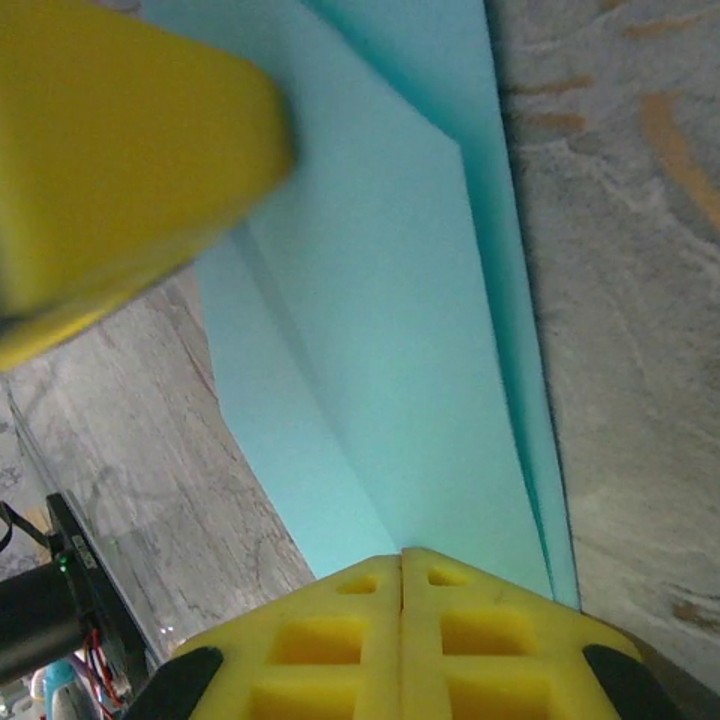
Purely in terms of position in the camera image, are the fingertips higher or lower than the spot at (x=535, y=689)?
higher

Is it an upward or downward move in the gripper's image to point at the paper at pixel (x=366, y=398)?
up

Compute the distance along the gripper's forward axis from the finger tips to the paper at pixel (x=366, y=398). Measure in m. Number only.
0.013

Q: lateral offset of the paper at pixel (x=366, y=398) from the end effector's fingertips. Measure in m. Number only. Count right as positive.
-0.006

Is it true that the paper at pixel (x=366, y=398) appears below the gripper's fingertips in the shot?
no

